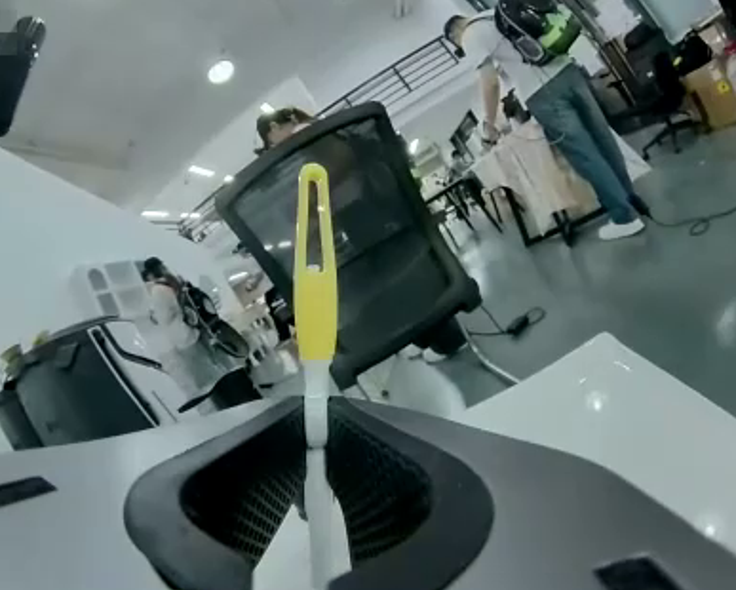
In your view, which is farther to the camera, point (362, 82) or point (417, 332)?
point (362, 82)

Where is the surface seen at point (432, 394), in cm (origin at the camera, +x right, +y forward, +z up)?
(27.1, 118.8, -41.5)

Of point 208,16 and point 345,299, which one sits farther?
point 208,16

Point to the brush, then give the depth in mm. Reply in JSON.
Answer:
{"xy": [314, 278], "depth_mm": 112}

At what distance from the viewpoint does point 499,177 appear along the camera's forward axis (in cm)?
159.9

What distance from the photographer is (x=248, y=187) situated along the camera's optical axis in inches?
23.10

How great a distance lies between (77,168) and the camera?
3.534m

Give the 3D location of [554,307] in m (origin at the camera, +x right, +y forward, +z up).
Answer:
(0.846, 1.225, -0.072)

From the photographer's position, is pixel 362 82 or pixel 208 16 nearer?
pixel 208 16

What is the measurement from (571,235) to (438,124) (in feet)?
15.324

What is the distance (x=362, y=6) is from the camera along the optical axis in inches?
166.76

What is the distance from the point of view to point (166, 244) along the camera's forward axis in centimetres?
348.5

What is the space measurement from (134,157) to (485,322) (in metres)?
6.985

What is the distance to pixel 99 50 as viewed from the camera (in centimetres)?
224.8

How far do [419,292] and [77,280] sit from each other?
9.814ft

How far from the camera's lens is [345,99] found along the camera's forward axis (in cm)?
511.0

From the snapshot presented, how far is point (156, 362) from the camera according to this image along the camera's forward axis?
51.55 inches

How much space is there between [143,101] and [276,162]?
19.451 feet
